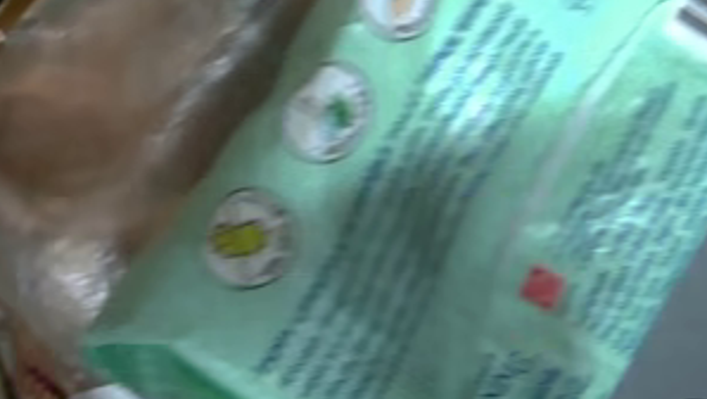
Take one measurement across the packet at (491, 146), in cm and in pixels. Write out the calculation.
Real size ≈ 6.7 cm
Opposite edges: (302, 29), (683, 265)
Size in pixels = √((683 − 302)² + (265 − 29)²) = 448 px
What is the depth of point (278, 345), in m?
0.100
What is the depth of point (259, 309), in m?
0.099
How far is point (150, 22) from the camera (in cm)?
12.8
